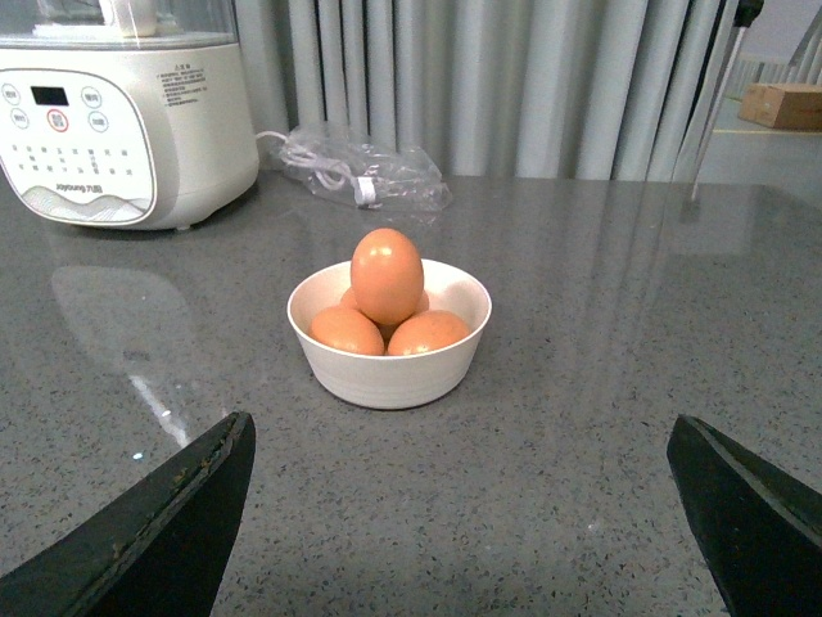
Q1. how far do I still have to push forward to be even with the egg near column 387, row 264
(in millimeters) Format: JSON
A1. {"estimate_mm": 182}

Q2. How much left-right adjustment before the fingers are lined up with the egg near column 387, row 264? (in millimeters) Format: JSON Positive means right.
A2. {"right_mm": -22}

